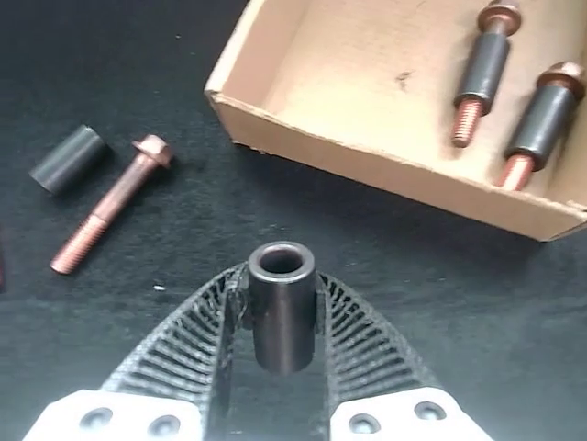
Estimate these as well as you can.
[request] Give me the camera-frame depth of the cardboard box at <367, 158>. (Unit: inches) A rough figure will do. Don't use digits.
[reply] six inches
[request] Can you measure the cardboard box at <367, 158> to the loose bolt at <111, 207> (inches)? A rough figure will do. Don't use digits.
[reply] five inches
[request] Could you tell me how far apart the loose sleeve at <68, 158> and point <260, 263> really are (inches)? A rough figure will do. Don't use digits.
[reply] five inches
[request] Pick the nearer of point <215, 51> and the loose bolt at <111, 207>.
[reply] the loose bolt at <111, 207>
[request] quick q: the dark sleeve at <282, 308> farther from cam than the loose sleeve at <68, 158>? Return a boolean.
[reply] false
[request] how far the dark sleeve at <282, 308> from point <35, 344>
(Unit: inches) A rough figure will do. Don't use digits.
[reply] five inches
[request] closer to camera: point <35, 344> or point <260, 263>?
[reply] point <260, 263>
